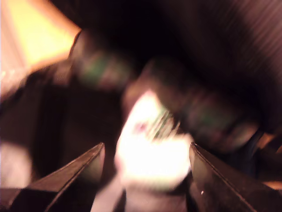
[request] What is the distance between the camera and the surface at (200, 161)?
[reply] 11.1 cm
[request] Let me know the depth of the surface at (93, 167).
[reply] 10.8 cm
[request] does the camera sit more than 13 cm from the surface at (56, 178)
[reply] No
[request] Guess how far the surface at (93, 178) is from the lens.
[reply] 10.9 cm
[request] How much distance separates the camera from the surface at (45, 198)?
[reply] 6.7 cm
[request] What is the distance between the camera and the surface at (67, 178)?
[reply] 8.5 cm
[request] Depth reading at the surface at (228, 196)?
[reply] 8.4 cm
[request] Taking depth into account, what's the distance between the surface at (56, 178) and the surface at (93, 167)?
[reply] 2.5 cm
